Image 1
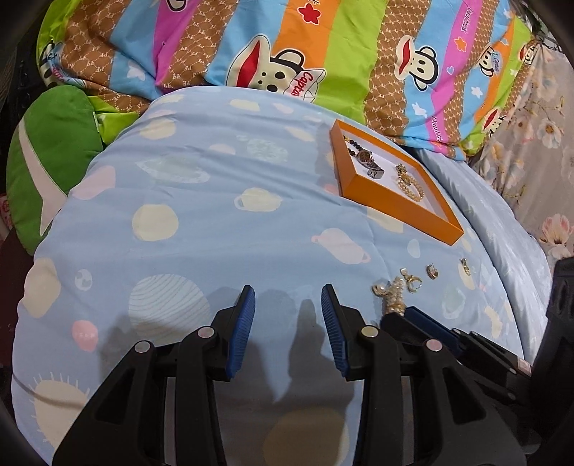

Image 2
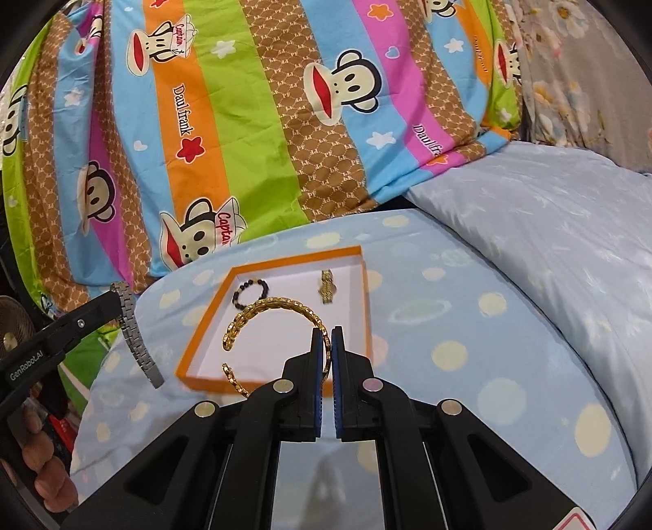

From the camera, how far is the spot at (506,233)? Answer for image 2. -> 28.1 cm
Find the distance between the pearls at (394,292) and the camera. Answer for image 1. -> 16.3 cm
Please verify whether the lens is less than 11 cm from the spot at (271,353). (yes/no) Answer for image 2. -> no
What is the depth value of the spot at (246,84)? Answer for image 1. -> 39.1 cm
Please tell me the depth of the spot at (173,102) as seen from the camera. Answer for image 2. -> 42.5 cm
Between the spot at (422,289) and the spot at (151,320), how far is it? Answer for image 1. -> 23.1 cm
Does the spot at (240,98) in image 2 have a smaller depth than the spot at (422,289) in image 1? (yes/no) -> no
